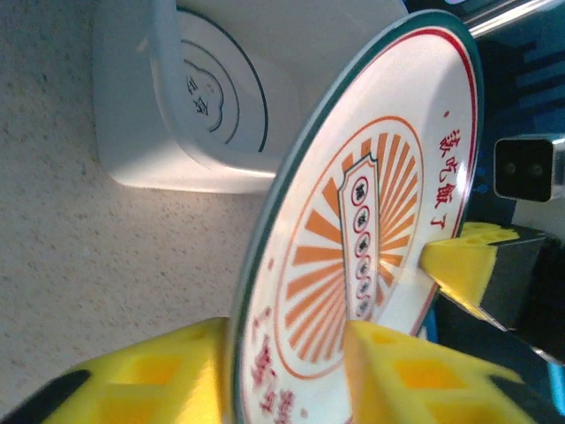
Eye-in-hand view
the point at (538,190) distance to camera (m):
0.219
camera distance the point at (162,322) minus the point at (158,41) (m):
0.162
the point at (467,131) to the point at (538,190) dist (m):
0.089
the point at (467,131) camera range (m):
0.173
the point at (222,372) or the point at (199,88) farther away:
point at (199,88)
